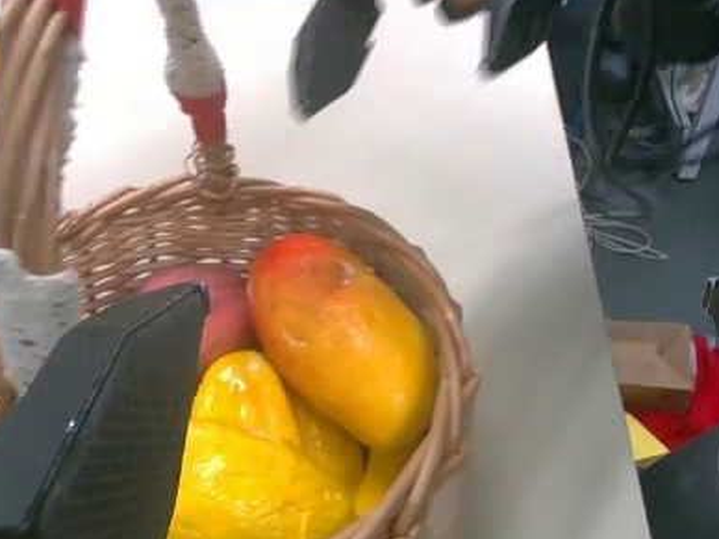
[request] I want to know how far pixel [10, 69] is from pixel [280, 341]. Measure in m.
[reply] approximately 0.172 m
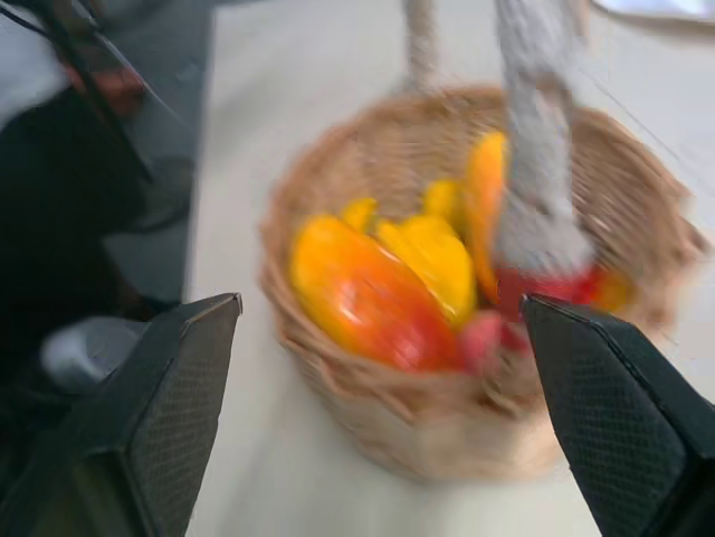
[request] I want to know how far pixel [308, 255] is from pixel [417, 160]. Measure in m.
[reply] approximately 0.116 m
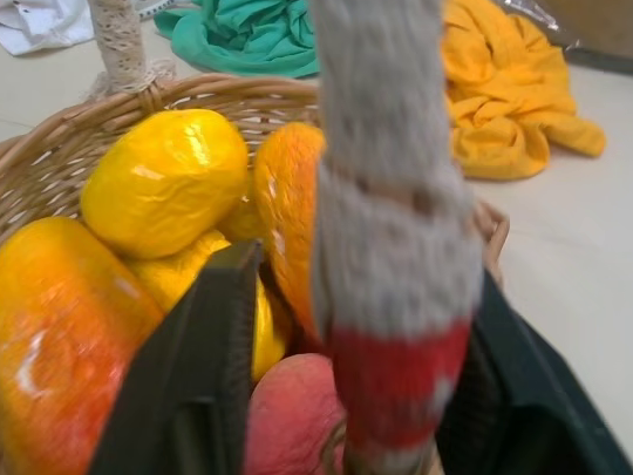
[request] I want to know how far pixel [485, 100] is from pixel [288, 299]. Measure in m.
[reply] approximately 0.280 m
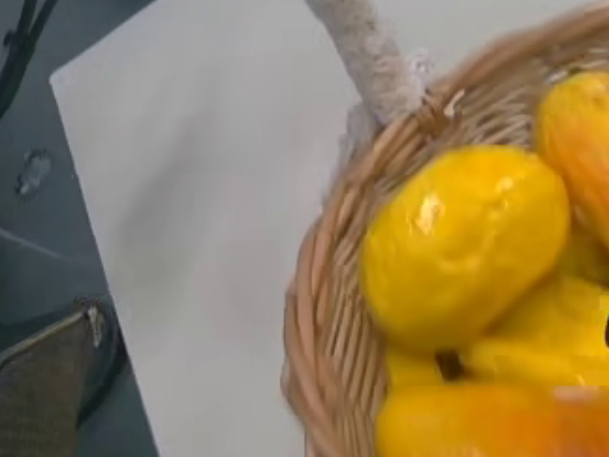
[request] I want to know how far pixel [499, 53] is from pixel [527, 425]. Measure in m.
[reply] approximately 0.129 m
